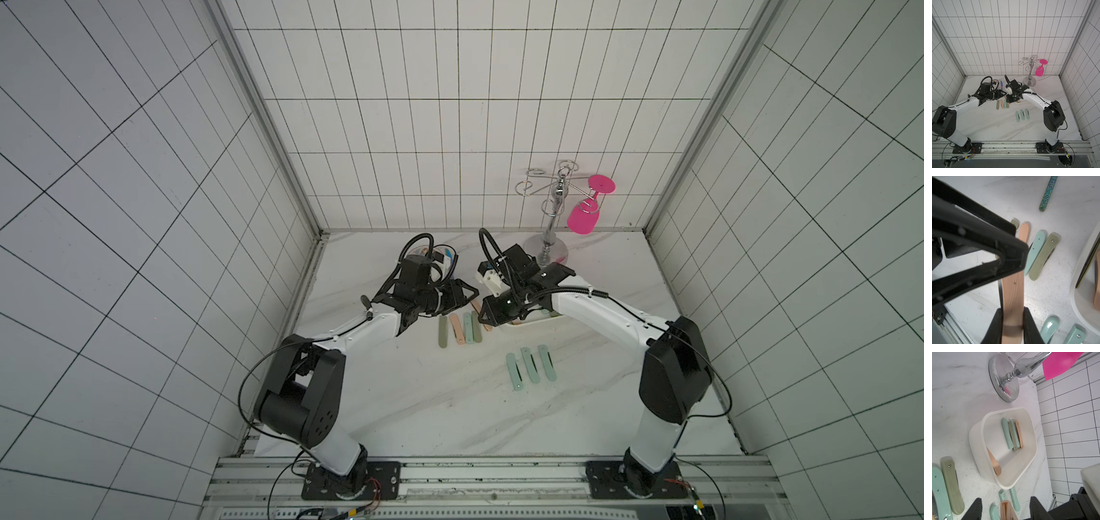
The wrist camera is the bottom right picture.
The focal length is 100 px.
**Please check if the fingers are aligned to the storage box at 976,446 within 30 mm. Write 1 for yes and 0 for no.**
0

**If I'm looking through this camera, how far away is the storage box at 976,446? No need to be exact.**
208 mm.

